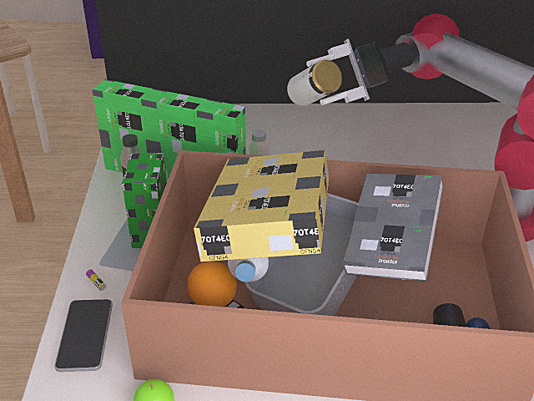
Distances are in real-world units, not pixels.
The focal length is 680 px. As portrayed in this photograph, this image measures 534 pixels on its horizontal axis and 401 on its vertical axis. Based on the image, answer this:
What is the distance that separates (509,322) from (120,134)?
0.859 metres

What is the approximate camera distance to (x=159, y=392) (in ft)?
3.216

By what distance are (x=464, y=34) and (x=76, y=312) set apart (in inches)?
44.42

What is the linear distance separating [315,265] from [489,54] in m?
0.543

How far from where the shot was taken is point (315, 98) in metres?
1.355

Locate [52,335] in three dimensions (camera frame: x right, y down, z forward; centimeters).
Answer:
(-36.1, 22.6, 113.5)

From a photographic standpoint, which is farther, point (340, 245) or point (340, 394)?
point (340, 245)

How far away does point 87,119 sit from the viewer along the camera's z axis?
2.997 meters

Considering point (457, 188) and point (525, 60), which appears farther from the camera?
point (525, 60)

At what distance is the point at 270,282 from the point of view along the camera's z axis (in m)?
1.182

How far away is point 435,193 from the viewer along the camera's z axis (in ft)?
3.646

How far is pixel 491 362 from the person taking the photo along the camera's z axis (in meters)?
0.953

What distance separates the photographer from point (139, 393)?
0.981 meters

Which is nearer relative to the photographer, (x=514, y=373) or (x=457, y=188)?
(x=514, y=373)

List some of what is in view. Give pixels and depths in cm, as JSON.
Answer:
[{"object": "can", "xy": [314, 83], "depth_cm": 130.5}]

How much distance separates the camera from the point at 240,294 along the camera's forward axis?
3.967 ft

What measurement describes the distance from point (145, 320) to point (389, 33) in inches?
39.95

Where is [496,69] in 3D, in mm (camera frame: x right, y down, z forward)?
(434, -247, 1277)
